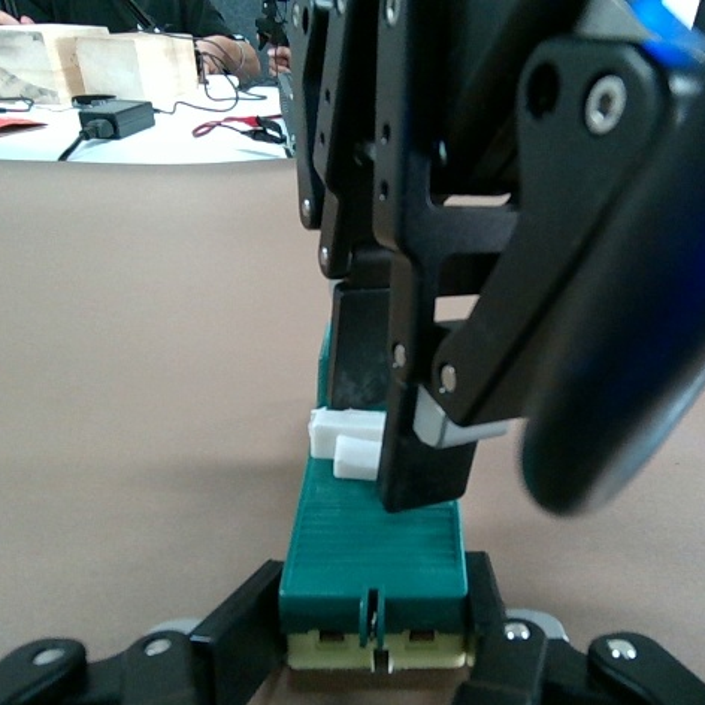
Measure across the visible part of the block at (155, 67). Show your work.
True size ≈ 18.6 cm
Edges: (81, 67), (196, 67)
Apparent size = 196 - 81 = 115 px
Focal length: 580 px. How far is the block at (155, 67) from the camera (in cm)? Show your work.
Depth = focal length · true size / apparent size = 580 · 18.6 / 115 = 93.8 cm
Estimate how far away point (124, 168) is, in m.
0.55
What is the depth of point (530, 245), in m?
0.08
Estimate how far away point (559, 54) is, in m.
0.07
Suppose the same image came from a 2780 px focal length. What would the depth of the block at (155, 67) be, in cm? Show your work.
Depth = focal length · true size / apparent size = 2780 · 18.6 / 115 = 449.6 cm
